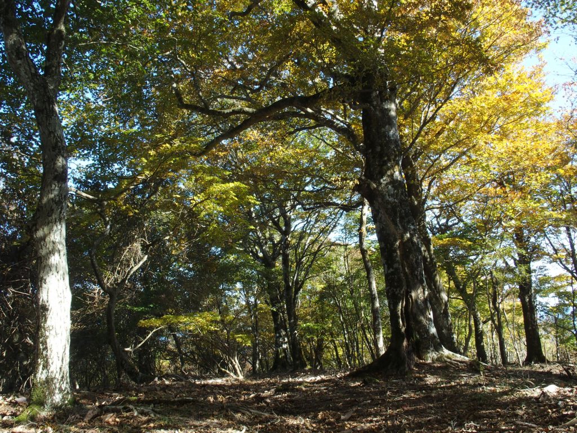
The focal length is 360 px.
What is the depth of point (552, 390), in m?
4.059
